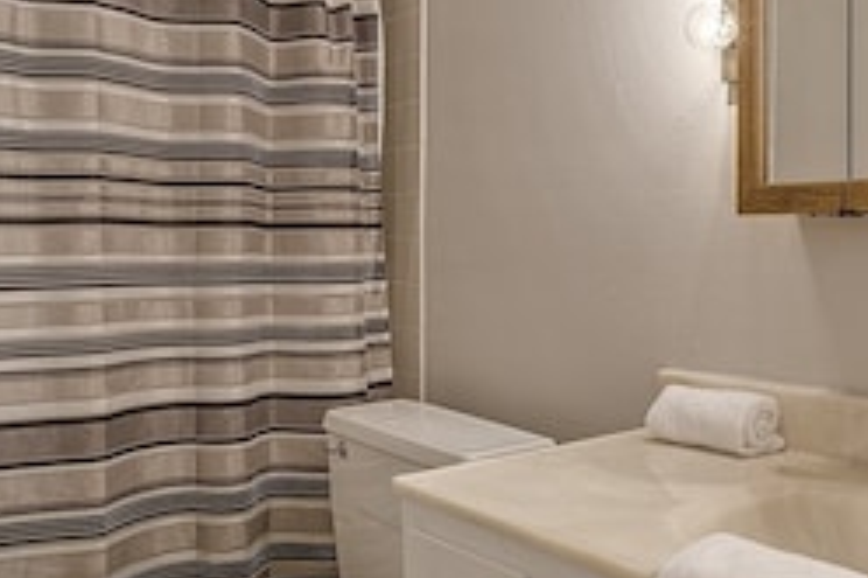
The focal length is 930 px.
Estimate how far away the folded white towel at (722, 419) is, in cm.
143.4
